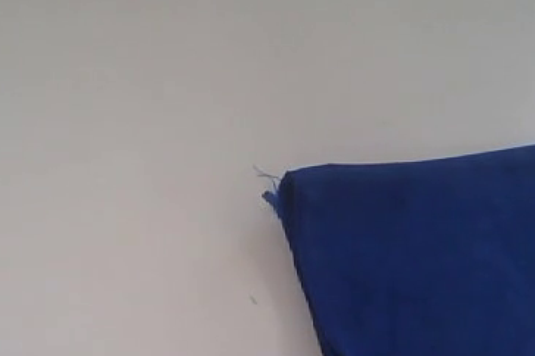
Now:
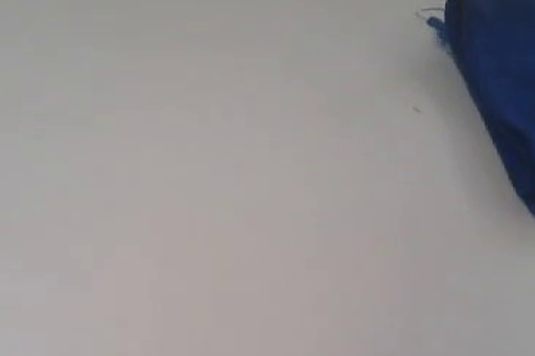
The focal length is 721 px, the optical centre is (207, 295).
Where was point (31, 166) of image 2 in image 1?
out of view
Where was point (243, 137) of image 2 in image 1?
[93, 343]
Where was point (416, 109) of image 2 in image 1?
[254, 300]
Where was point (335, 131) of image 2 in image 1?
[180, 333]
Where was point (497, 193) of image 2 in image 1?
out of view
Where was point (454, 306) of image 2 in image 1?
out of view
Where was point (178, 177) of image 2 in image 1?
out of view
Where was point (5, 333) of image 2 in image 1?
out of view
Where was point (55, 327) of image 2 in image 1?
out of view
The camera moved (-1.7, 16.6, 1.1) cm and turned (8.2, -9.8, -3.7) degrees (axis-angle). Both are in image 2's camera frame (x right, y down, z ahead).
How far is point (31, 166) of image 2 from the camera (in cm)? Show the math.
In image 1: out of view, so can't triangulate
Estimated depth ≈ 38.3 cm
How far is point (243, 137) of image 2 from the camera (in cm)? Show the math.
In image 1: (93, 343)
Lens distortion: small
Corrected for the turn = (93, 343) rotated by (-8.2, 9.8, 3.7) degrees = (210, 444)
Disparity in y = 444 − 137 = 307 px
Pixels from centre = 444 − 295 = 149 px
Depth = (focal length × move down − pixels from centre × move ahead) ÷ disparity = (721 × 16.6 − 149 × 1.1) ÷ 307 = (11968.6 − 163.9) ÷ 307 = 11804.7 ÷ 307 = 38.5 cm
